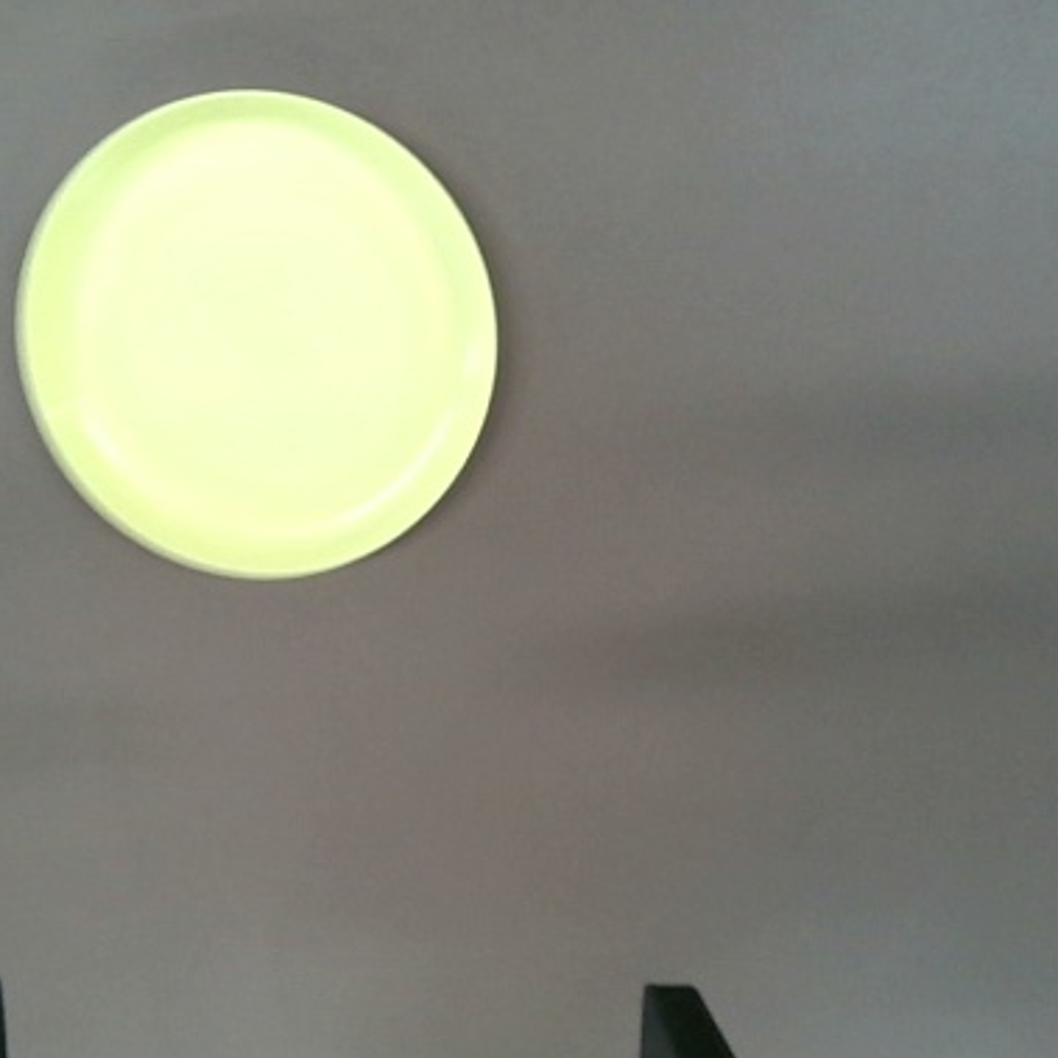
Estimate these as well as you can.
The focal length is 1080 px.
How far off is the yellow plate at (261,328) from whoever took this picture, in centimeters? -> 43.2 cm or so.
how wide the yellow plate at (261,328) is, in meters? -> That'd be about 0.188 m.
